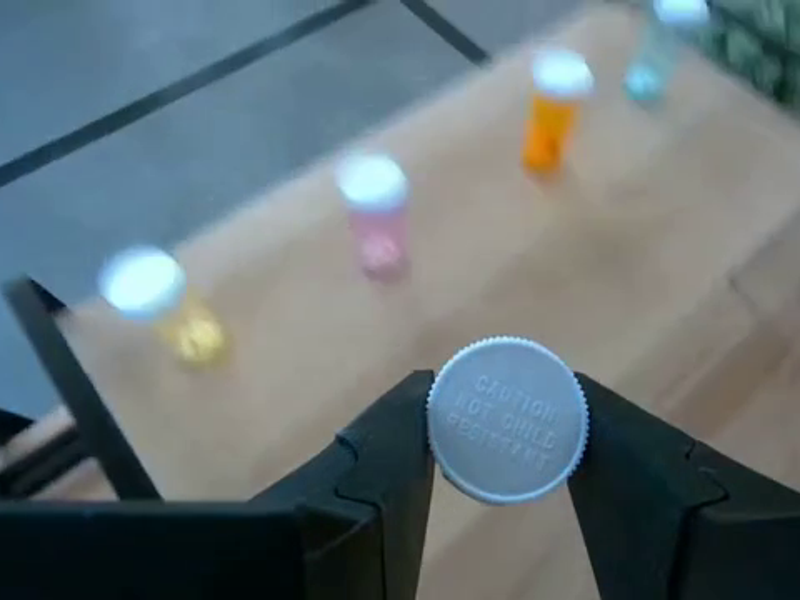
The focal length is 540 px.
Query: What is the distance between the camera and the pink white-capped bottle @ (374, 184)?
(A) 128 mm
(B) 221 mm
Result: B
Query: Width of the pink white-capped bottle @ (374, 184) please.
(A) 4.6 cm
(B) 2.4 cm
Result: B
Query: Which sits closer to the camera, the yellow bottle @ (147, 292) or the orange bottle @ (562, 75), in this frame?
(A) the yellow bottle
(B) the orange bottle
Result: A
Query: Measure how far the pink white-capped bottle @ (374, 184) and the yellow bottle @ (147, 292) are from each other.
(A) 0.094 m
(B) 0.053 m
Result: A
